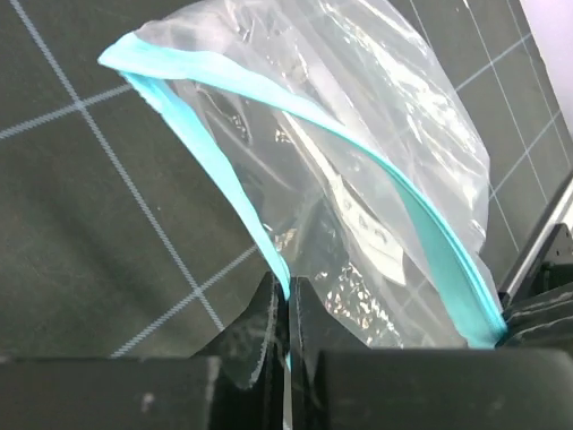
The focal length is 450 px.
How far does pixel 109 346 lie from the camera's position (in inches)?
8.03

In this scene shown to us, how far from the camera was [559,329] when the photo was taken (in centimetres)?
11.5

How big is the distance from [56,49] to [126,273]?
4.36 inches

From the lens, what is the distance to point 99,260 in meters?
0.208

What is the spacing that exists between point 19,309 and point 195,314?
80 millimetres

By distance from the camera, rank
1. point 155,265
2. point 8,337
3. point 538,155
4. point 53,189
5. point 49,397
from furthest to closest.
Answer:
point 538,155, point 155,265, point 53,189, point 8,337, point 49,397

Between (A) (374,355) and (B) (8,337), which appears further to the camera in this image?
(B) (8,337)

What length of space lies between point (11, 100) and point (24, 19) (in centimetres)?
4.0

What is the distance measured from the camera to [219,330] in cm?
23.8

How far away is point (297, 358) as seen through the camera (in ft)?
0.263

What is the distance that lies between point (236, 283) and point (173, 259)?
39 millimetres

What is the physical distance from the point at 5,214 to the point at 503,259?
417mm

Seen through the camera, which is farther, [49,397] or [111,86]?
[111,86]

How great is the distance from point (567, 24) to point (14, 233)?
2.214 ft

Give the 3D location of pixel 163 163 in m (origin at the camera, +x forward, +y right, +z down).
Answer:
(0.236, -0.064, -0.027)

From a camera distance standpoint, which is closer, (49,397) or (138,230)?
(49,397)

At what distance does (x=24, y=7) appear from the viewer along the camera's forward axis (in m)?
0.208

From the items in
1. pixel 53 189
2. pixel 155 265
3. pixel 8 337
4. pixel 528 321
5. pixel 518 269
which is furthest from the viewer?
pixel 518 269

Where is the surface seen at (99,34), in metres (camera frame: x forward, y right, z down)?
(0.226, -0.094, -0.090)

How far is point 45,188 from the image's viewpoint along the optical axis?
0.200 metres

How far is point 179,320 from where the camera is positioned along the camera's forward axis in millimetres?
226

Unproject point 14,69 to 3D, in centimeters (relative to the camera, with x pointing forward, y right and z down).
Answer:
(20.1, -12.1, -6.5)

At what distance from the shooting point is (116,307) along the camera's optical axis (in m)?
0.209
